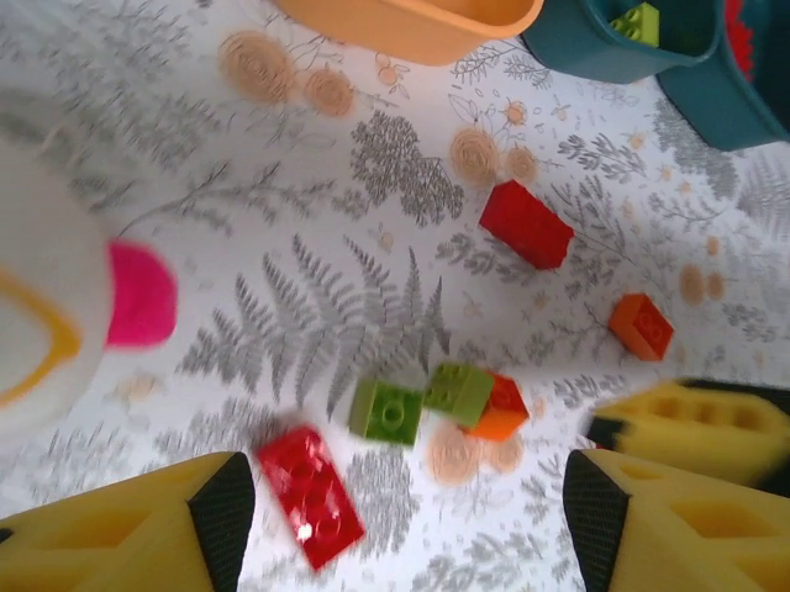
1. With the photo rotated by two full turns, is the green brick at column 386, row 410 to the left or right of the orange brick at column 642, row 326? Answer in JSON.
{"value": "left"}
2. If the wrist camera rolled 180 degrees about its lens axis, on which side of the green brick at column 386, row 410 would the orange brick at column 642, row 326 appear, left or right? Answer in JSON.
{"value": "left"}
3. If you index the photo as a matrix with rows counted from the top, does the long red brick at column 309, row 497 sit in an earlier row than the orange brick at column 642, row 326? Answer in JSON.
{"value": "no"}
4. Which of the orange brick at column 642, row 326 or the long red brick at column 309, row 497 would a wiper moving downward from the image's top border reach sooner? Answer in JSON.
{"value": "the orange brick"}
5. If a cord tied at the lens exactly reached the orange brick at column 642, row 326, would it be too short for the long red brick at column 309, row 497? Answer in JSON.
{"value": "no"}
